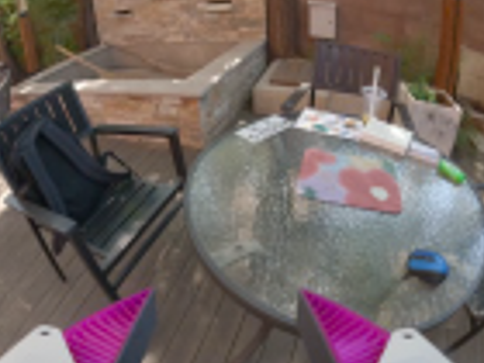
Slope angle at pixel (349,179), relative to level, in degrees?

1

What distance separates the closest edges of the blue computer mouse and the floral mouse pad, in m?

0.140

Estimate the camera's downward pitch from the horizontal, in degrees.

37

